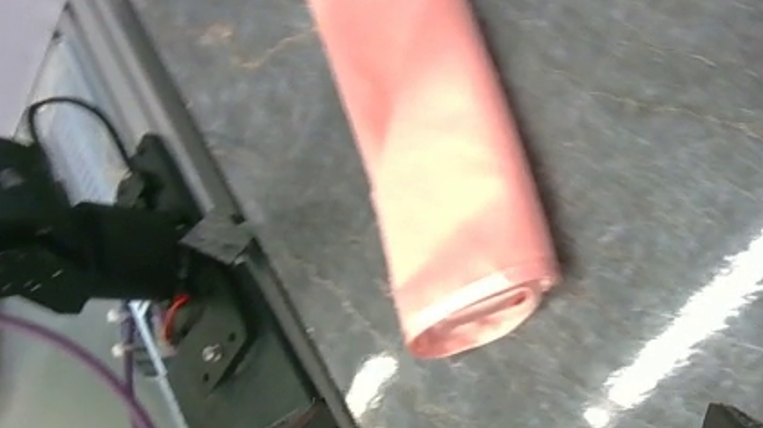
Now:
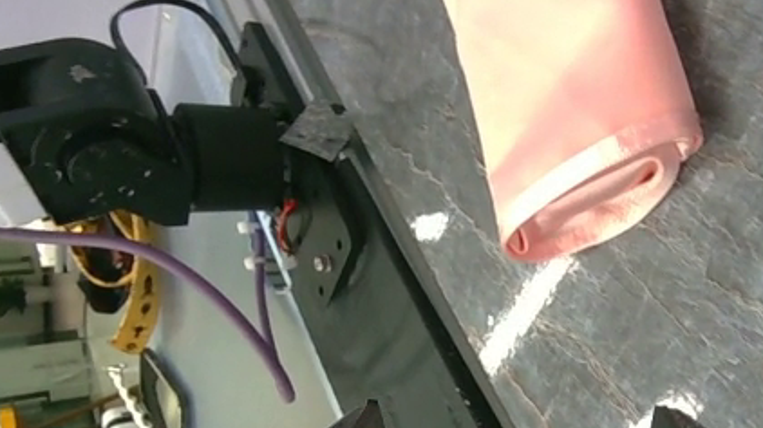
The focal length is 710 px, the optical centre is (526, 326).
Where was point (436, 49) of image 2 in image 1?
[345, 186]
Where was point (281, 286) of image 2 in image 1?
[152, 373]
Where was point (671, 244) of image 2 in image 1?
[533, 349]
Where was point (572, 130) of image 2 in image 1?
[469, 265]
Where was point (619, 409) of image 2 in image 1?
out of view
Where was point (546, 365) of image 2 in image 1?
out of view
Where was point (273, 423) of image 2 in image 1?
out of view
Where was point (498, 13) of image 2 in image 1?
[411, 174]
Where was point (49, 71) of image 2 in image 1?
out of view
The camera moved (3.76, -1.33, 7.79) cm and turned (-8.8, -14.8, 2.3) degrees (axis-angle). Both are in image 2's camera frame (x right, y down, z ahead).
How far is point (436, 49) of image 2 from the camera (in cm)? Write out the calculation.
In image 1: (345, 186)
Lens distortion: small
Corrected for the turn = (345, 186) rotated by (8.8, 14.8, -2.3) degrees = (521, 78)
Disparity in x = 521 - 436 = 85 px
Pixels from centre = 521 - 526 = -5 px
Depth = (focal length * move right - pixels from centre * move ahead) / disparity = (710 * 3.76 - (-5) * 7.79) / 85 = (2669.6 - (-38.95)) / 85 = 2708.55 / 85 = 31.9 cm
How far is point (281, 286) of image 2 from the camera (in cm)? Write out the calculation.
In image 1: (152, 373)
Lens distortion: small
Corrected for the turn = (152, 373) rotated by (8.8, 14.8, -2.3) degrees = (362, 274)
Disparity in x = 362 - 281 = 81 px
Pixels from centre = 362 - 526 = -164 px
Depth = (focal length * move right - pixels from centre * move ahead) / disparity = (710 * 3.76 - (-164) * 7.79) / 81 = (2669.6 - (-1277.56)) / 81 = 3947.16 / 81 = 48.7 cm
